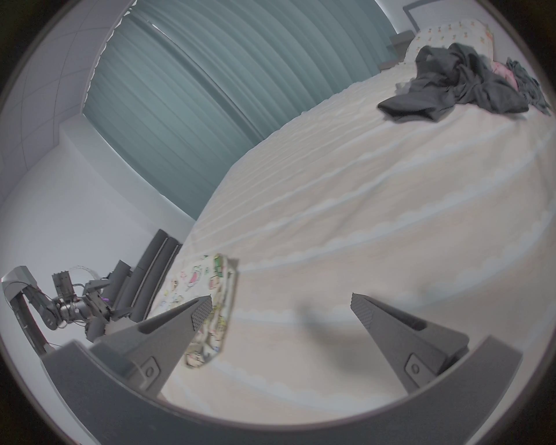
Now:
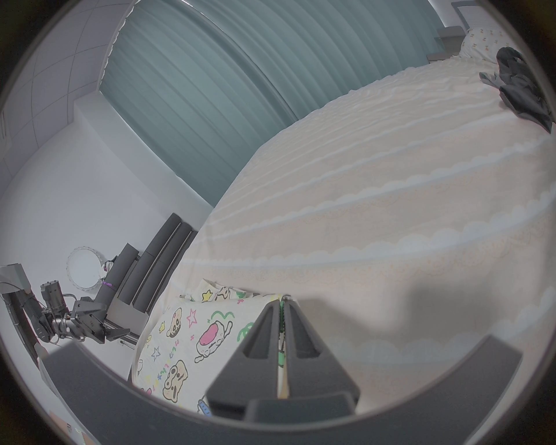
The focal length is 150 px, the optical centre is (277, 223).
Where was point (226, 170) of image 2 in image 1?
[205, 186]
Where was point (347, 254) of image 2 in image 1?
[249, 233]
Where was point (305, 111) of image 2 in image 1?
[269, 130]
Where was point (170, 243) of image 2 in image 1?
[158, 257]
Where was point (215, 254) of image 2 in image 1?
[198, 250]
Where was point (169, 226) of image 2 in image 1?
[156, 241]
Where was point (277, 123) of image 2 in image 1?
[246, 142]
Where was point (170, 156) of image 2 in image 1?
[153, 176]
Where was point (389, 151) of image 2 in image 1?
[285, 178]
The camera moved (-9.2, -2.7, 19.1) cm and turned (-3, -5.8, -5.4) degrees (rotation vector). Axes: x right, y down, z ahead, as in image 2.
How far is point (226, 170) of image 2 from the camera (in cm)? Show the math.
Same point in image 1: (205, 186)
Lens distortion: small
Without the rotation = (205, 186) rotated by (3, 5.8, 5.4) degrees = (226, 173)
Parallax in y = 173 − 170 = 3 px, too small to triangulate
Depth ≈ 169.4 cm
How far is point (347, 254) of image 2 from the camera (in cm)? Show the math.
Same point in image 1: (249, 233)
Lens distortion: small
Without the rotation = (249, 233) rotated by (3, 5.8, 5.4) degrees = (264, 223)
Parallax in x = 264 − 347 = -83 px
Pixels from centre = 264 − 277 = -13 px
Depth = (focal length × move right − pixels from centre × move ahead) ÷ parallax = (150 × (-9.2) − (-13) × 19.1) ÷ (-83) = (-1380 − (-248.3)) ÷ (-83) = -1131.7 ÷ (-83) = 13.6 cm
